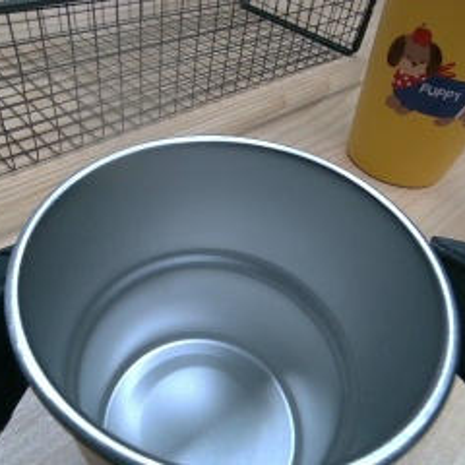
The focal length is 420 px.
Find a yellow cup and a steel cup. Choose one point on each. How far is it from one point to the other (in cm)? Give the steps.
Yellow cup: pixel (456, 88), depth ≈ 19.1 cm
Steel cup: pixel (227, 310), depth ≈ 11.5 cm
Gap in the image plane ≈ 14.1 cm
Depth gap = 19.1 - 11.5 = 7.6 cm
Distance = √(gap in the image plane² + depth gap²) = √(14.1² + 7.6²) = 16.0 cm
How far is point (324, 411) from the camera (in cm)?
9.7
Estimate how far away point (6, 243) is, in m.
0.18
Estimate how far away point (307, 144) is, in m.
0.26
